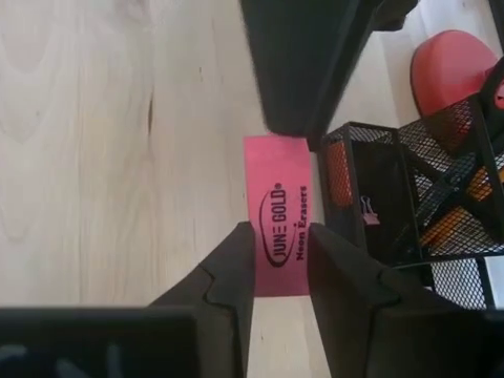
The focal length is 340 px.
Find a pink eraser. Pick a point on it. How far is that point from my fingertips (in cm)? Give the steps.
Where the fingertips would meet: pixel (273, 246), depth ≈ 10.9 cm
Pink eraser: pixel (275, 153), depth ≈ 10.0 cm
Ahead = object depth − fingertip depth = 10.0 − 10.9 = -0.9 cm
Right of the fingertips ≈ 0.0 cm
Down from the fingertips ≈ -2.9 cm
Straight-line distance = √(ahead² + right² + down²) = √((-0.9)² + 0.0² + (-2.9)²) = 3.0 cm
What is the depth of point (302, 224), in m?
0.10
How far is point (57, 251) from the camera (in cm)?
17.9
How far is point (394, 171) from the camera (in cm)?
27.1
